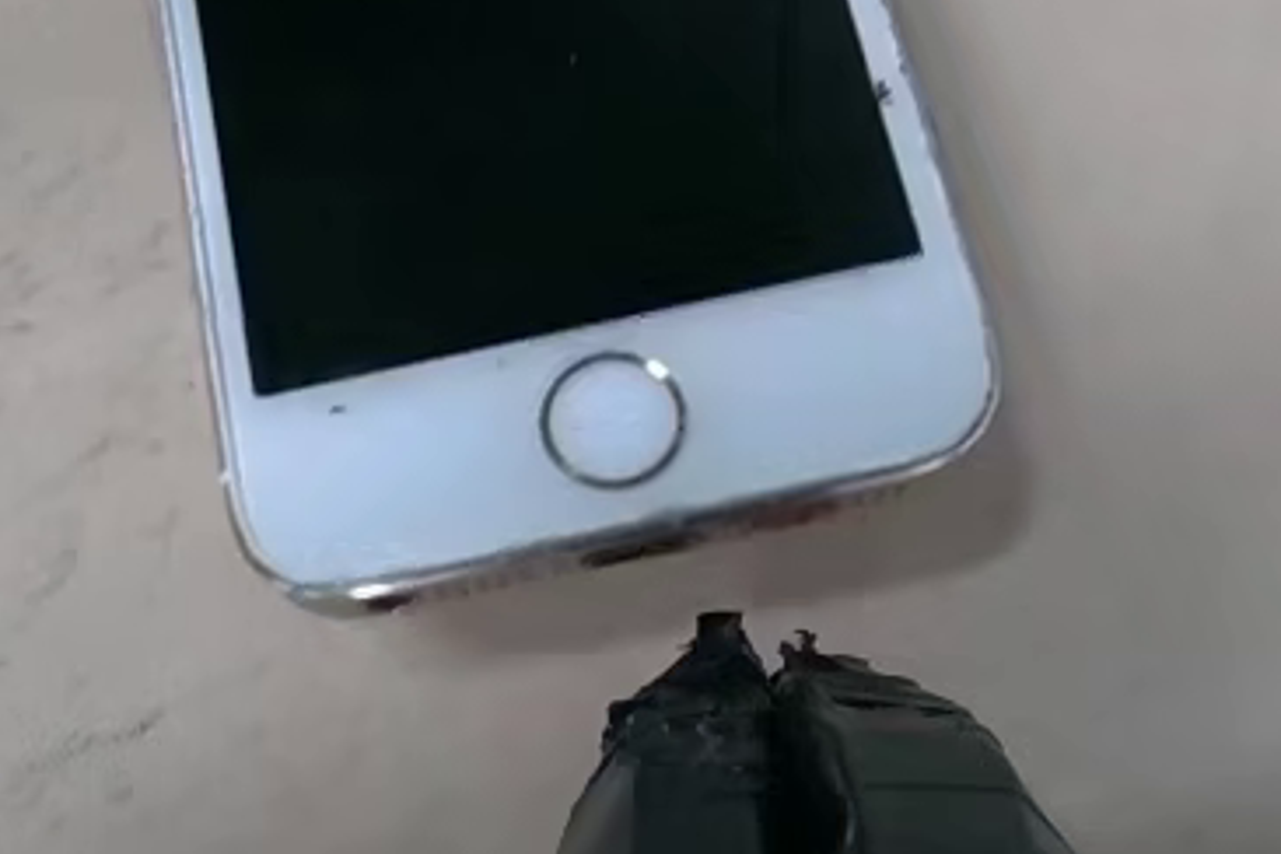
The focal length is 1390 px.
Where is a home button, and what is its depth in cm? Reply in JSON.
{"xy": [614, 421], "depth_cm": 10.4}
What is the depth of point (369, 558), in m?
0.10
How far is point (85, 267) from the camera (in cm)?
12.1
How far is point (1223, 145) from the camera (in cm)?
12.1
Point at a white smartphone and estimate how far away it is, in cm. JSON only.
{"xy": [582, 250], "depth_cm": 10.7}
